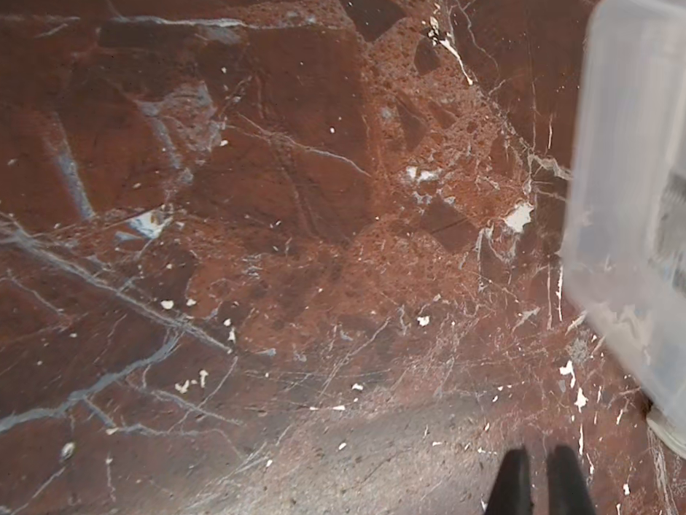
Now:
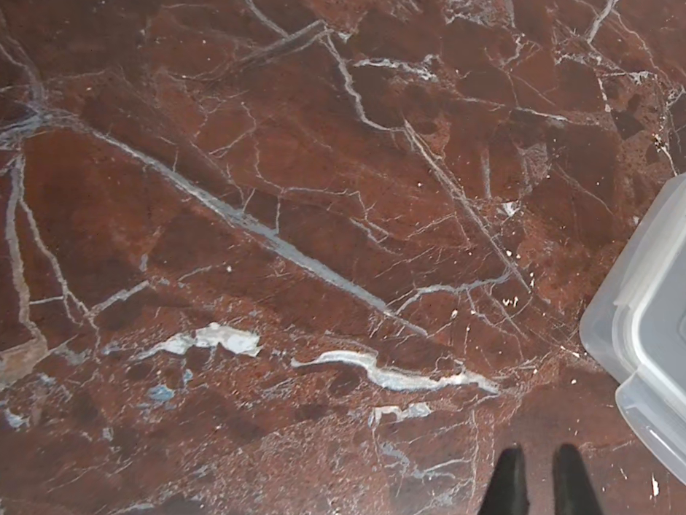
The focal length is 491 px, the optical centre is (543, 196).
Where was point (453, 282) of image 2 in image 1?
[45, 400]
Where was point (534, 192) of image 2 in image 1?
[199, 179]
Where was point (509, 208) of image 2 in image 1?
[147, 224]
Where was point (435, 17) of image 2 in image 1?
out of view
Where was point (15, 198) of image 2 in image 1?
out of view
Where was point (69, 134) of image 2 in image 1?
out of view
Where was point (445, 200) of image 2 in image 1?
out of view
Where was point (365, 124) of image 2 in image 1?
out of view
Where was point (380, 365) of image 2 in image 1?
out of view
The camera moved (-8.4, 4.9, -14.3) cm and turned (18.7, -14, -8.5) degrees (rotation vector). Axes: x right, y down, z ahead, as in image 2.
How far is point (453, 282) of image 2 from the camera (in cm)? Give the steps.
Same point in image 1: (45, 400)
Lens distortion: small, but non-square pixels can throw off triangulation
Depth ≈ 32.8 cm
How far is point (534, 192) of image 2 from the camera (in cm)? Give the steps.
Same point in image 1: (199, 179)
Lens distortion: small
Without the rotation = (199, 179) rotated by (-18.7, 14, 8.5) degrees = (343, 297)
Disparity in x = 343 − 534 = -191 px
Pixels from centre = 343 − 543 = -200 px
Depth = (focal length × move right − pixels from centre × move ahead) ÷ disparity = (491 × (-8.4) − (-200) × (-14.3)) ÷ (-191) = (-4124.4 − 2860) ÷ (-191) = -6984.4 ÷ (-191) = 36.6 cm
